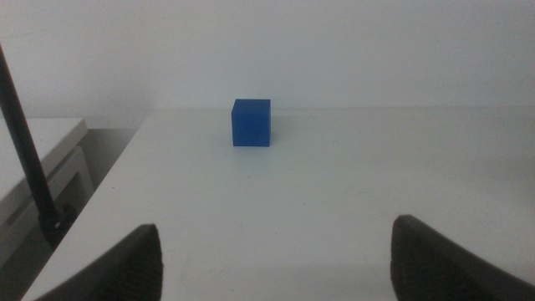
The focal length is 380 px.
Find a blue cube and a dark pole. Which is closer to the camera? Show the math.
Blue cube: pixel (252, 123), depth ≈ 51.3 cm
Dark pole: pixel (24, 150), depth ≈ 41.3 cm
Comparison: 41.3 < 51.3
Closer to the camera: dark pole
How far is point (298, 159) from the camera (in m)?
0.505
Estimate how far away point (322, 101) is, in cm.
64.9
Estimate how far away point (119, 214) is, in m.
0.408
